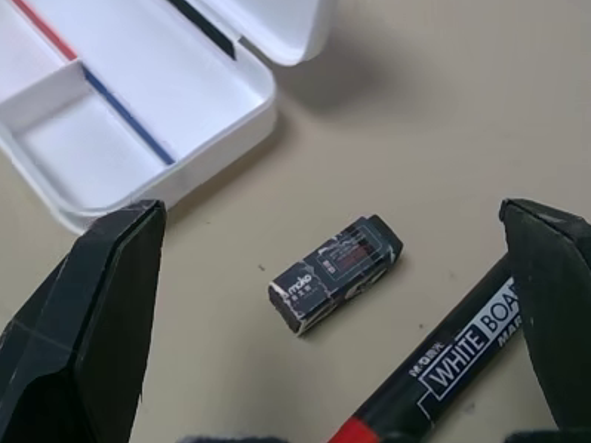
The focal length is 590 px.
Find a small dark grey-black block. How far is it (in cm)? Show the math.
Location: (334, 271)
Endpoints: (280, 312), (392, 232)
Span in the image = √((392 - 280)² + (312 - 232)²) = 138 px
True span ≈ 4.3 cm
Depth = focal length × true span / span in the image = 590 × 4.3 / 138 = 18.4 cm
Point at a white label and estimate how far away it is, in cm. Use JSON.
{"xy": [451, 365], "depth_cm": 16.2}
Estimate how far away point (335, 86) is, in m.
0.23
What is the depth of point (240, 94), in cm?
21.6
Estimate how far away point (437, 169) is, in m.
0.21
